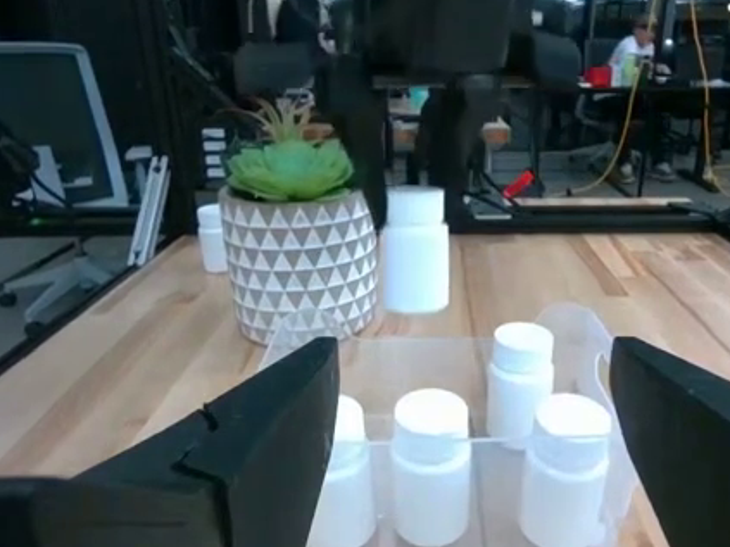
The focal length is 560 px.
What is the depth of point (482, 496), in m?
0.270
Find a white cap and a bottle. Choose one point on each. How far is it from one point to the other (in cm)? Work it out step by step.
White cap: at (520, 340), depth ≈ 33.2 cm
Bottle: at (432, 449), depth ≈ 24.9 cm
Difference in the image plane ≈ 6.4 cm
Depth difference = 33.2 - 24.9 = 8.3 cm
Distance = √(difference in the image plane² + depth difference²) = √(6.4² + 8.3²) = 10.5 cm
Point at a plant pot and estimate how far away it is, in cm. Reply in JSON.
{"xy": [302, 245], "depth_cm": 43.8}
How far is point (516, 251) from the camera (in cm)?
69.0
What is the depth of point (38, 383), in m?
0.427
